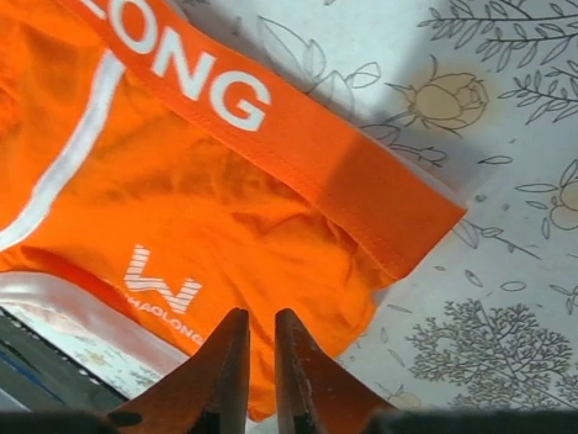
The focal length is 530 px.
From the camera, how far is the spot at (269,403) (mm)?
259
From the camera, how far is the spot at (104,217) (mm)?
223
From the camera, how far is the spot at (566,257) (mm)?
162
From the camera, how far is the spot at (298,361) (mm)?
98
